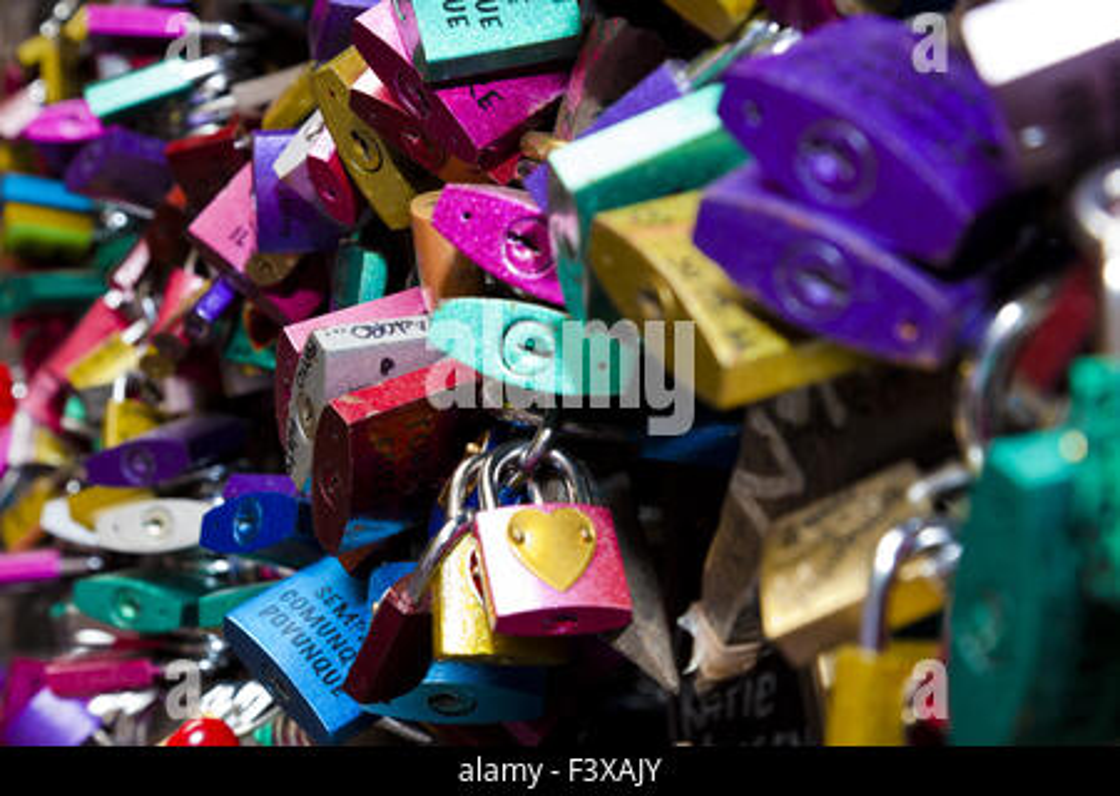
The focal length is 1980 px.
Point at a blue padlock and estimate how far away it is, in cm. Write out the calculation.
Position in the image: (461, 682)
Endpoints: (369, 595), (531, 720)
Apparent span = √((531 - 369)² + (720 - 595)²) = 205 px
Physical span ≈ 3.7 cm
Distance from the camera = focal length · physical span / apparent span = 1980 · 3.7 / 205 = 35.7 cm
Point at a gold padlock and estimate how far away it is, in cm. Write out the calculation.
Position in the image: (705, 299)
Endpoints: (596, 217), (800, 386)
Apparent span = √((800 - 596)² + (386 - 217)²) = 265 px
Physical span ≈ 3.9 cm
Distance from the camera = focal length · physical span / apparent span = 1980 · 3.9 / 265 = 29.1 cm
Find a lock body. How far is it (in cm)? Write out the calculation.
Position in the image: (832, 274)
Endpoints: (700, 210), (959, 339)
Apparent span = √((959 - 700)² + (339 - 210)²) = 289 px
Physical span ≈ 4.0 cm
Distance from the camera = focal length · physical span / apparent span = 1980 · 4.0 / 289 = 27.4 cm
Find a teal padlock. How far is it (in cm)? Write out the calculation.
Position in the image: (630, 180)
Endpoints: (556, 254), (723, 88)
Apparent span = √((723 - 556)² + (254 - 88)²) = 235 px
Physical span ≈ 3.7 cm
Distance from the camera = focal length · physical span / apparent span = 1980 · 3.7 / 235 = 31.2 cm
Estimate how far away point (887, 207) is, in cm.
27.2
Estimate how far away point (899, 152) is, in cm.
26.7
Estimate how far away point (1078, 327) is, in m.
0.261
